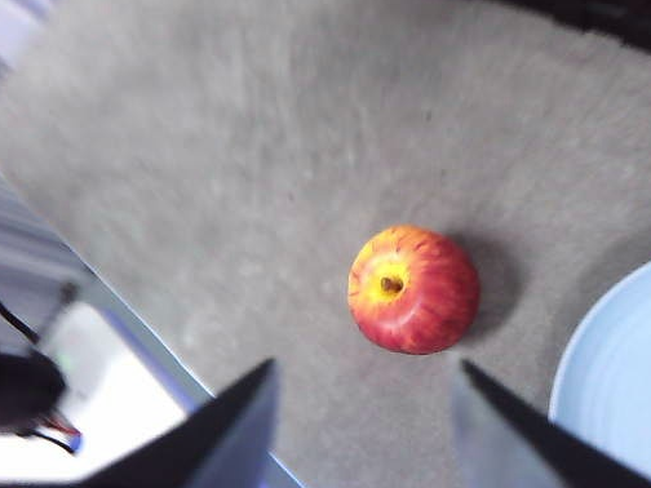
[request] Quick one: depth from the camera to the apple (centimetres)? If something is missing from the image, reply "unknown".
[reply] 30.6 centimeters.
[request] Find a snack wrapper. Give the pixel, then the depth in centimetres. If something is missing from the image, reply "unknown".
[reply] unknown
